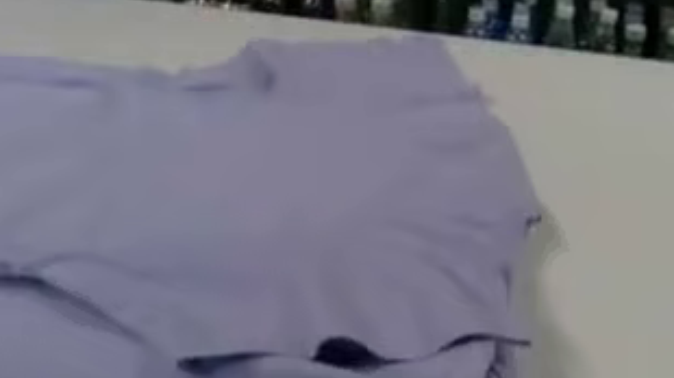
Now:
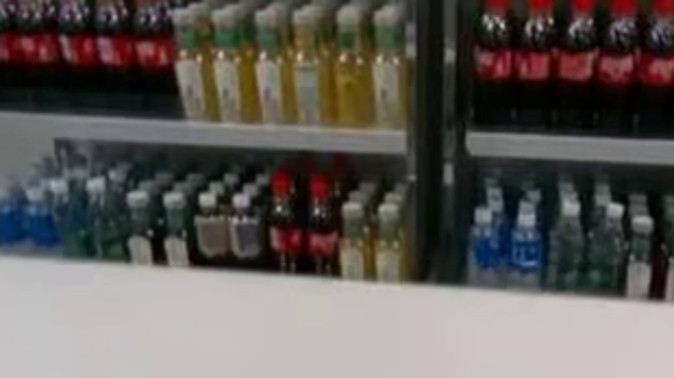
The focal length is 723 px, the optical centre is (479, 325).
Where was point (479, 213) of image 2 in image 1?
[473, 12]
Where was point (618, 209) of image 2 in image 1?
[612, 14]
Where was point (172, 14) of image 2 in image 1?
out of view
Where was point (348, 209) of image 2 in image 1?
[341, 0]
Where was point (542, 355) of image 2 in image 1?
[514, 89]
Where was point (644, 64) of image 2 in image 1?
out of view
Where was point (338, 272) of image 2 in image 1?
hidden
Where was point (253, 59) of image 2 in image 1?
out of view
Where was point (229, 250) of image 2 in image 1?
hidden
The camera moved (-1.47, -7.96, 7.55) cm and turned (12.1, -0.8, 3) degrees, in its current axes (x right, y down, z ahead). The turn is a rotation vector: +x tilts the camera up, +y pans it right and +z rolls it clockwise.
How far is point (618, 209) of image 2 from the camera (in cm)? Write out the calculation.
Match in image 1: (612, 14)
Lens distortion: small
With the camera's turn undone = (612, 14) rotated by (-12.1, 0.8, -3) degrees = (602, 175)
Parallax in y = 175 - 209 = -34 px
Pixels from centre = 175 - 325 = -150 px
Depth = (focal length · move down - pixels from centre · move ahead) / parallax = (723 · (-7.96) - (-150) · 7.55) / (-34) = (-5755.08 - (-1132.5)) / (-34) = -4622.58 / (-34) = 136.0 cm
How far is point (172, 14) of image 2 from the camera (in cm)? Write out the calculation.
Match in image 1: out of view, so can't triangulate
Estimated depth ≈ 126.4 cm
